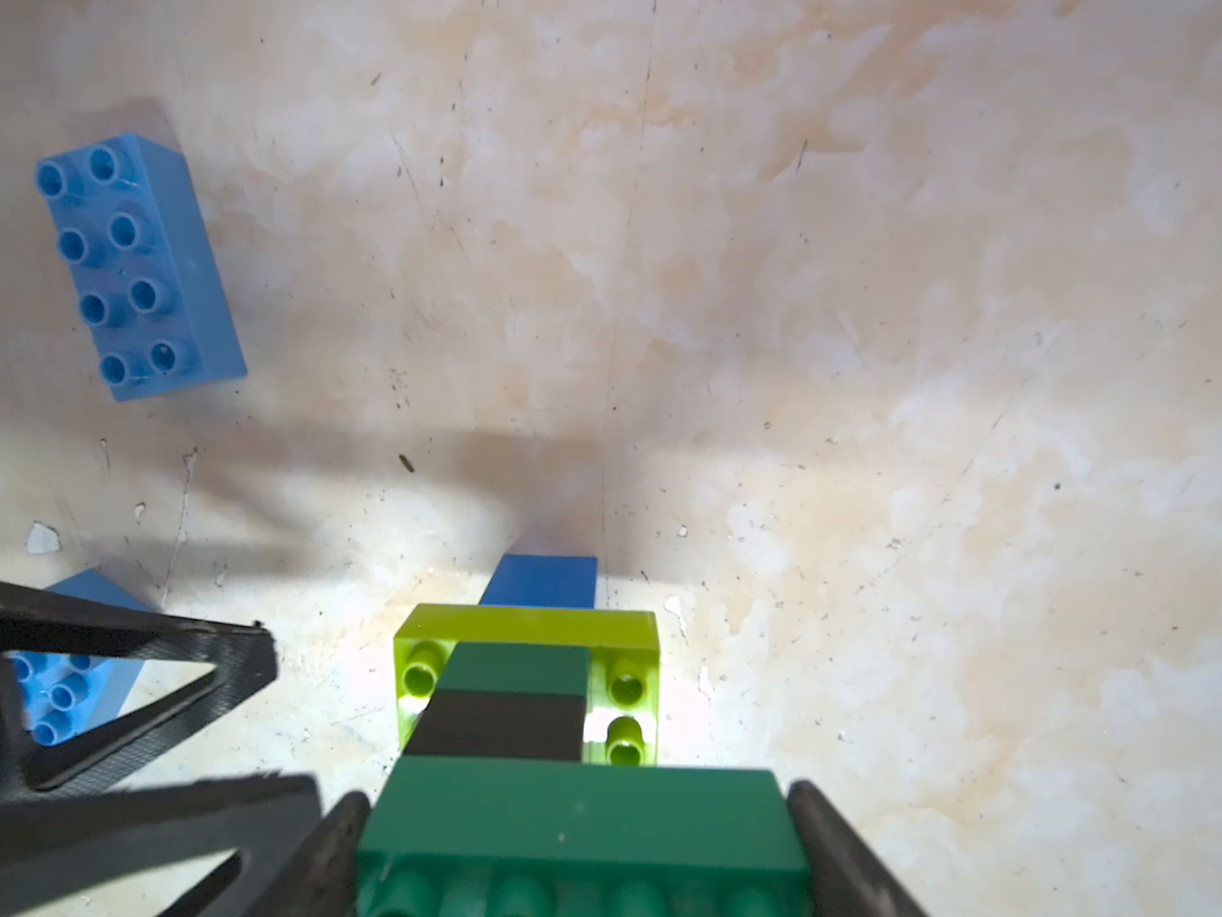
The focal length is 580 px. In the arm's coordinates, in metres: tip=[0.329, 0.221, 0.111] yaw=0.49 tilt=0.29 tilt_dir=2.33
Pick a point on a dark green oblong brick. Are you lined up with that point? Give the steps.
Dark green oblong brick: pixel (579, 825)
Where the gripper would land: (575, 822)
Error right in the picture ≈ 0.001 m
Error up in the picture ≈ 0.008 m
Picture right, in the arm's axes = (cos(yaw), sin(yaw)) = (cos(0.49), sin(0.49)) = (0.882, 0.471)
Picture up, in the arm's axes = (-sin(yaw), cos(yaw)) = (-0.471, 0.882)
Move = error right × picture right + error up × picture up = 0.001 × (0.882, 0.471) + 0.008 × (-0.471, 0.882) = (-0.003, 0.008) m
New position = tip + move = (0.329, 0.221) + (-0.003, 0.008) = (0.326, 0.229) m
Length of the move = √((-0.003)² + 0.008²) = 0.009 m
Lined up (within 0.02 m)? 0.009 < 0.02, so yes
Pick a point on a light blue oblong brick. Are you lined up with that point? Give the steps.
Light blue oblong brick: pixel (137, 267)
Where the gripper would land: (575, 822)
Error right in the picture ≈ -0.132 m
Error up in the picture ≈ 0.094 m
Picture right, in the arm's axes = (cos(yaw), sin(yaw)) = (cos(0.49), sin(0.49)) = (0.882, 0.471)
Picture up, in the arm's axes = (-sin(yaw), cos(yaw)) = (-0.471, 0.882)
Move = error right × picture right + error up × picture up = -0.132 × (0.882, 0.471) + 0.094 × (-0.471, 0.882) = (-0.161, 0.021) m
New position = tip + move = (0.329, 0.221) + (-0.161, 0.021) = (0.168, 0.242) m
Length of the move = √((-0.161)² + 0.021²) = 0.162 m
Lined up (within 0.02 m)? 0.162 ≥ 0.02, so no
